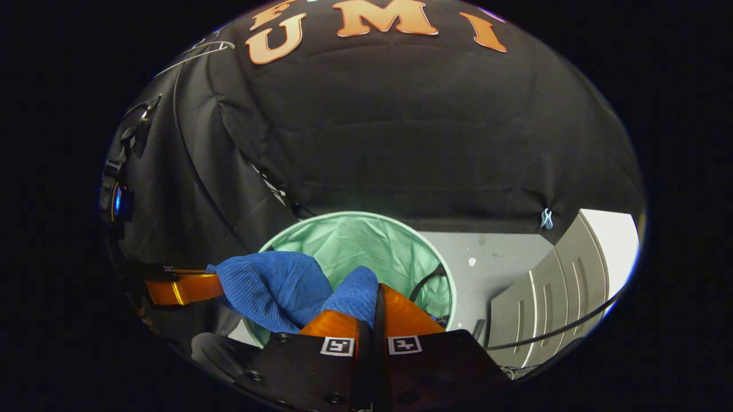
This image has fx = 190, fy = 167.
### How far does the grey floor located at <492, 258> lie from the point of view of this shot?
That's 786 millimetres.

### Looking at this photo, what's the depth of the point at <320, 99>?
It's 544 millimetres away.

### Of the two, the point at <481, 131> and the point at <404, 197>, which is closest to the camera?
The point at <481, 131>, I think.

